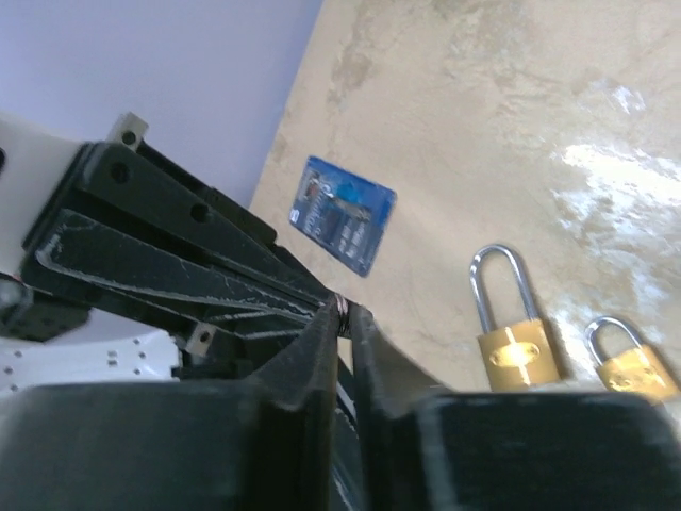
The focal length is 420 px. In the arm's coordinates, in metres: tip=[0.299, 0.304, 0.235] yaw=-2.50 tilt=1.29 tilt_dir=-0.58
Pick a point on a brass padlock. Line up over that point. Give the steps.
Brass padlock: at (518, 359)
Going straight down, the gripper lands at: (590, 339)
Error right in the picture: about -0.046 m
Error up in the picture: about -0.013 m
Picture right, in the arm's axes = (cos(yaw), sin(yaw)) = (cos(-2.50), sin(-2.50)) = (-0.801, -0.598)
Picture up, in the arm's axes = (-sin(yaw), cos(yaw)) = (0.598, -0.801)
Move = error right * picture right + error up * picture up = -0.046 * (-0.801, -0.598) + (-0.013) * (0.598, -0.801) = (0.029, 0.038) m
New position = tip + move = (0.299, 0.304) + (0.029, 0.038) = (0.328, 0.342) m
Length of the move = sqrt(0.029^2 + 0.038^2) = 0.048 m
Lined up already (within 0.02 m)? 0.048 >= 0.02, so no
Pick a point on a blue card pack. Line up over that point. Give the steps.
Blue card pack: at (342, 210)
Going straight down, the gripper lands at: (590, 339)
Error right in the picture: about -0.260 m
Error up in the picture: about 0.170 m
Picture right, in the arm's axes = (cos(yaw), sin(yaw)) = (cos(-2.50), sin(-2.50)) = (-0.801, -0.598)
Picture up, in the arm's axes = (-sin(yaw), cos(yaw)) = (0.598, -0.801)
Move = error right * picture right + error up * picture up = -0.260 * (-0.801, -0.598) + 0.170 * (0.598, -0.801) = (0.310, 0.019) m
New position = tip + move = (0.299, 0.304) + (0.310, 0.019) = (0.609, 0.323) m
Length of the move = sqrt(0.310^2 + 0.019^2) = 0.311 m
Lined up already (within 0.02 m)? 0.311 >= 0.02, so no
